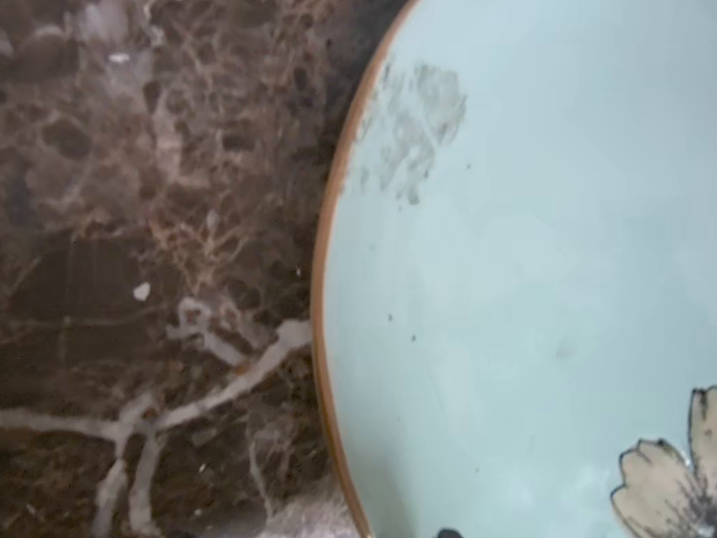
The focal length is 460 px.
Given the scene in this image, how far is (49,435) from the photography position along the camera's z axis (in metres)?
0.097

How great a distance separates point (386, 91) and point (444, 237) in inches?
1.44

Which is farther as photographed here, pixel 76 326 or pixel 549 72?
pixel 549 72

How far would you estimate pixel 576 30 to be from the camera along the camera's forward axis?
0.426ft

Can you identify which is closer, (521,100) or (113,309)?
(113,309)

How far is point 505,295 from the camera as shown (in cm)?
12.5

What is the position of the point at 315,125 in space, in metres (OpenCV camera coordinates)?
(-0.012, -0.034, 0.119)

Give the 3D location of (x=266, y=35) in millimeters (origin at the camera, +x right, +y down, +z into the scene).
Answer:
(-24, -55, 116)

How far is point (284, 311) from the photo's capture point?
0.115 metres

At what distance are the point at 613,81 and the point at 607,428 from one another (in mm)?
89

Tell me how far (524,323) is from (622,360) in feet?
0.109

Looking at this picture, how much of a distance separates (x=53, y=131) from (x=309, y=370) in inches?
3.17

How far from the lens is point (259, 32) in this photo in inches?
4.56

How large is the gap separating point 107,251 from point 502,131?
0.337 ft

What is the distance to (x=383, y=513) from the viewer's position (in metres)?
0.098

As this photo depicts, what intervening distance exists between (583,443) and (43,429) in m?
0.138

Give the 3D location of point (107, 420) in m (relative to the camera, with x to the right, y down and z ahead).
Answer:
(-0.060, 0.034, 0.100)

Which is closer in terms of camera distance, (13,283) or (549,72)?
(13,283)

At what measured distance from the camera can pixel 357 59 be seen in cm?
12.3

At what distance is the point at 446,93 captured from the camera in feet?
0.379

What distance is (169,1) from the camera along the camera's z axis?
110mm
